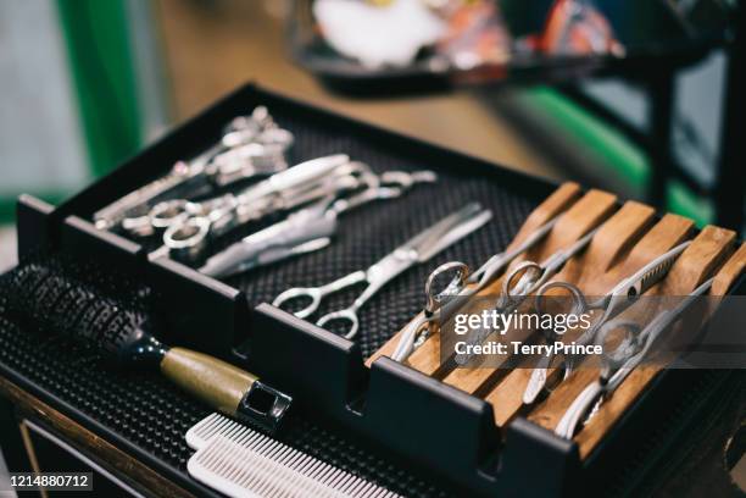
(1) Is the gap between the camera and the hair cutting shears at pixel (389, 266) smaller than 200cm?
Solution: yes
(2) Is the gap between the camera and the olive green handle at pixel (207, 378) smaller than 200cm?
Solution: yes
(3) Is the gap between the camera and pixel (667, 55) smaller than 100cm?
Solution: no
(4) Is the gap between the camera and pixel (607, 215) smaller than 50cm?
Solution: no
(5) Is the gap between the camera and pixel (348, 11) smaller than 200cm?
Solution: yes
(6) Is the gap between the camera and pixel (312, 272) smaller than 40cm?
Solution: no
